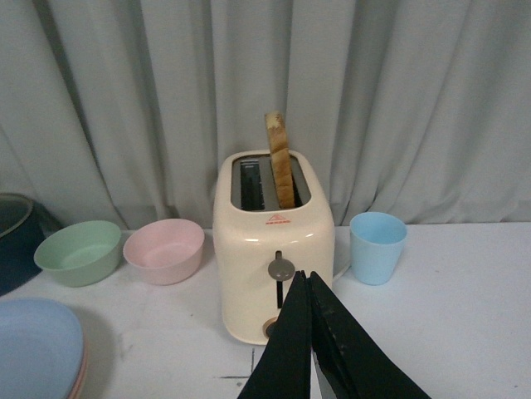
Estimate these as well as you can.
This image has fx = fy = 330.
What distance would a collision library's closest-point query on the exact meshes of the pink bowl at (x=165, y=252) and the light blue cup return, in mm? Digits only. 211
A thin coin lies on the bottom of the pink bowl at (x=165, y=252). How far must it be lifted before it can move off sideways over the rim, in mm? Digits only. 44
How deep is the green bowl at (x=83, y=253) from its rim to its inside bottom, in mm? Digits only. 44
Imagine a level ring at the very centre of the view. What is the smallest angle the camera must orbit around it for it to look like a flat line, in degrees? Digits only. 31
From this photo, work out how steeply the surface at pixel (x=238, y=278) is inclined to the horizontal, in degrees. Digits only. 86
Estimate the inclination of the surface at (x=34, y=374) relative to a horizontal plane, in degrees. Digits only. 5
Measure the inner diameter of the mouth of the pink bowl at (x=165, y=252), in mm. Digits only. 108
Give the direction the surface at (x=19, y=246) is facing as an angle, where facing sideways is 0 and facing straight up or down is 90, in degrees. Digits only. 3
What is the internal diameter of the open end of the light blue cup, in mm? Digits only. 72
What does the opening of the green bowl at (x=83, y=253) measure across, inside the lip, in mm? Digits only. 107
